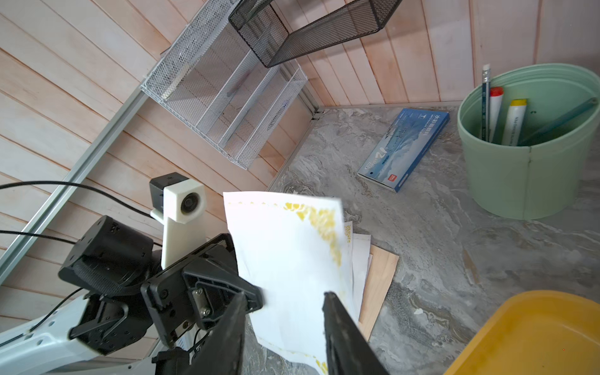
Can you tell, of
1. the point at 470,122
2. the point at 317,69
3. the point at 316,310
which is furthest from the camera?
the point at 317,69

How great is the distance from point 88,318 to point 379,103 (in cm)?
71.4

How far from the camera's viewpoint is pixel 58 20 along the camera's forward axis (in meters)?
0.397

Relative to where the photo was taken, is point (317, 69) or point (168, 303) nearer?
point (168, 303)

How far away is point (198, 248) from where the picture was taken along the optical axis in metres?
0.217

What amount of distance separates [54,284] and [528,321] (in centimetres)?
89.4

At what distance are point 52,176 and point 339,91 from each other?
0.772 meters

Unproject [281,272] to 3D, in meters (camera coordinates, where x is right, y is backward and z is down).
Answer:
(-0.015, -0.163, 0.061)

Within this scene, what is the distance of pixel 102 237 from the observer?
20.0 centimetres

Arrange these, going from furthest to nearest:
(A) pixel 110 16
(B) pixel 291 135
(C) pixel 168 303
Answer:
(B) pixel 291 135
(A) pixel 110 16
(C) pixel 168 303

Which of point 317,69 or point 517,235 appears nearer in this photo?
point 517,235

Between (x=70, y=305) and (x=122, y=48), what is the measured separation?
50.9 cm

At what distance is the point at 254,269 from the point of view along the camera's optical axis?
178mm

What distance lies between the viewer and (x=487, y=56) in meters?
0.392

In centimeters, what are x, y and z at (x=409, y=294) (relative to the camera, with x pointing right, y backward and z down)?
(17.3, -35.2, 15.8)

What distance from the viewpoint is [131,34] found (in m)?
0.467

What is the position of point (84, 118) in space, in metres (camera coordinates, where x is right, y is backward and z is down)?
(-0.494, -0.450, -0.148)

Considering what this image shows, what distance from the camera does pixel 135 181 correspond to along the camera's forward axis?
1.753 ft

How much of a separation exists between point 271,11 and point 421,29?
35.6 cm

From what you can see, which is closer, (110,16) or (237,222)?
(237,222)

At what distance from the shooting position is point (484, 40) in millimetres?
377

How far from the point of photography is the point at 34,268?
45.6 cm

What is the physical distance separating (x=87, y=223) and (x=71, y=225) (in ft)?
0.092
